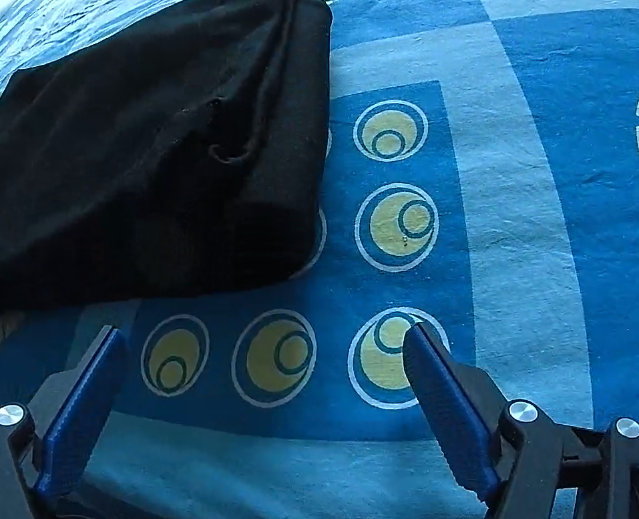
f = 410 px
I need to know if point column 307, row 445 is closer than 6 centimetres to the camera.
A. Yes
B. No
B
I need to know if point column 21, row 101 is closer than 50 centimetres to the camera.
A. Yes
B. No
A
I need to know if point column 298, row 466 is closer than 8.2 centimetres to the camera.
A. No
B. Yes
A
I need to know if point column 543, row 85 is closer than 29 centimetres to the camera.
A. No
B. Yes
B
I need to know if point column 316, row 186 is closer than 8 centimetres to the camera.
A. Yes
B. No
B
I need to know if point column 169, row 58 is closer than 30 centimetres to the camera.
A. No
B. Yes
B
